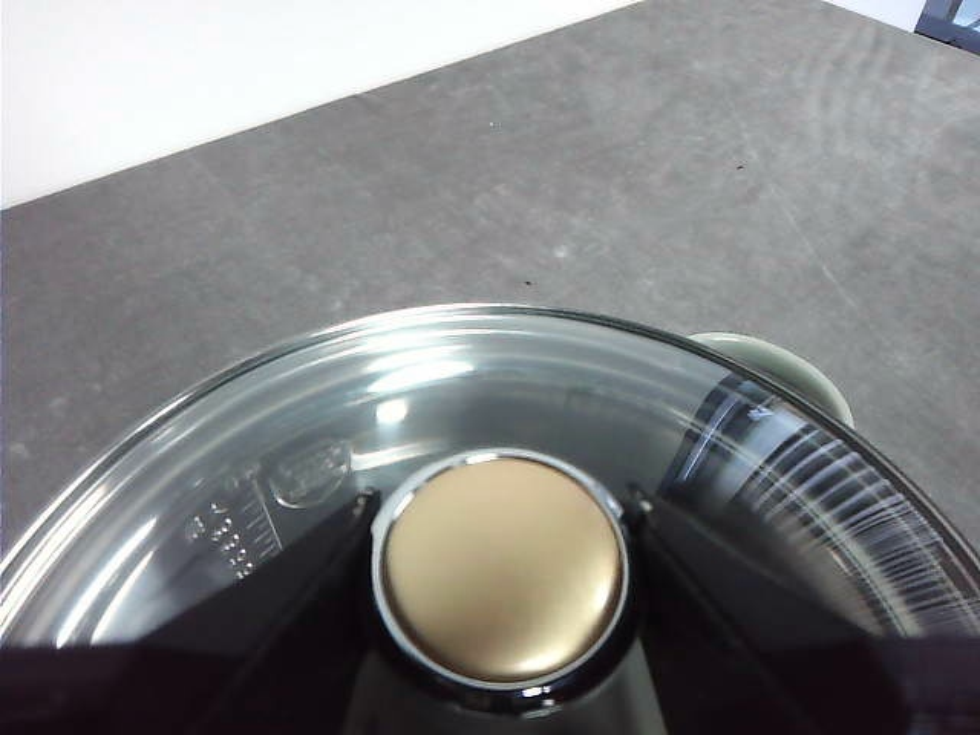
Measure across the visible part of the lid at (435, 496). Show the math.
Real span ≈ 21.9 cm
Edge pixels: (60, 496), (921, 496)
Span in pixels = 921 - 60 = 861 px
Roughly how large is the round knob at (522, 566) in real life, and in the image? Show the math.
Real span ≈ 3.7 cm
Edge pixels: (385, 594), (622, 546)
Span in pixels = √((622 - 385)² + (594 - 546)²) = 242 px
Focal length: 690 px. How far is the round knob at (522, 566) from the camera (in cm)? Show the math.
Distance from the camera = focal length × real span / span in pixels = 690 × 3.7 / 242 = 10.5 cm
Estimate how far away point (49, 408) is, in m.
0.377
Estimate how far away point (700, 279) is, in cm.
45.8
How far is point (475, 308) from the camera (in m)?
0.210
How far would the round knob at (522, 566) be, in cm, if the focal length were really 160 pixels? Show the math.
Distance from the camera = focal length × real span / span in pixels = 160 × 3.7 / 242 = 2.4 cm
